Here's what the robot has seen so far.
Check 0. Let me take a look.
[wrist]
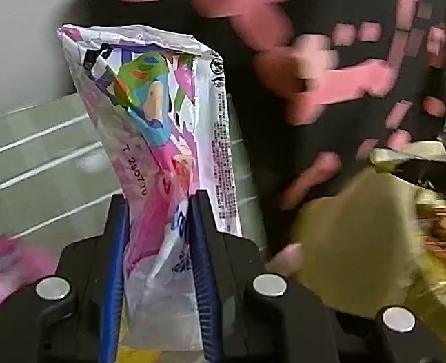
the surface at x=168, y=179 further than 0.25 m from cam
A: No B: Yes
A
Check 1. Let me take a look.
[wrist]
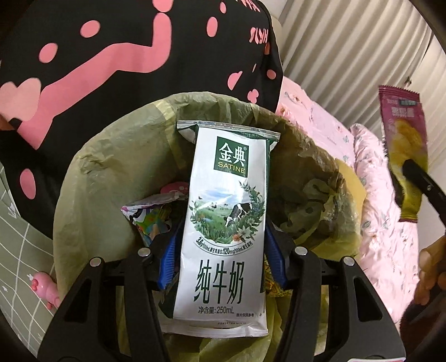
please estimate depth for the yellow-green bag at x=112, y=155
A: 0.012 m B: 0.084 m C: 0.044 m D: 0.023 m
B
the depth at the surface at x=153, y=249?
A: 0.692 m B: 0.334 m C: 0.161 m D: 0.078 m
D
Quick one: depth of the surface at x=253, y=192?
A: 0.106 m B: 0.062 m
A
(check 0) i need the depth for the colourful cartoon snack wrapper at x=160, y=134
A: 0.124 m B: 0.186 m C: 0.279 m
A
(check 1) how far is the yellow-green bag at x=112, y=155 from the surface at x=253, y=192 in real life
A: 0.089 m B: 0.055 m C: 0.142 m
A
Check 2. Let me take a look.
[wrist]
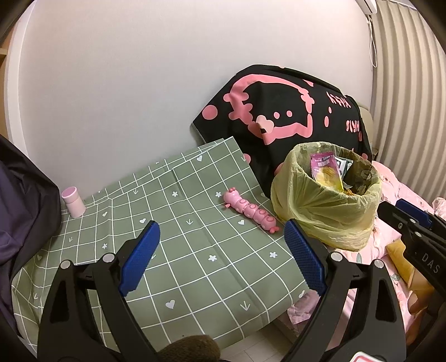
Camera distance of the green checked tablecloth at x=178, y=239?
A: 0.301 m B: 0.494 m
A
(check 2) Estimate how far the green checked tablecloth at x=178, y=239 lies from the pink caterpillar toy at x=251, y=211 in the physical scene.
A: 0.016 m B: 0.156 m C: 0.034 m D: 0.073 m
B
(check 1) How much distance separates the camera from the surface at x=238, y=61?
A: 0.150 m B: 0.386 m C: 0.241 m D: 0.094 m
B
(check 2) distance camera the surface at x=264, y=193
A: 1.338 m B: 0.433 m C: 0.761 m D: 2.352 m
B
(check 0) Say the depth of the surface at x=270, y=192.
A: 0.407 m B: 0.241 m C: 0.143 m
A
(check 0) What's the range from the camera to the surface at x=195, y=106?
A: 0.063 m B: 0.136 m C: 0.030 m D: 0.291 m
B
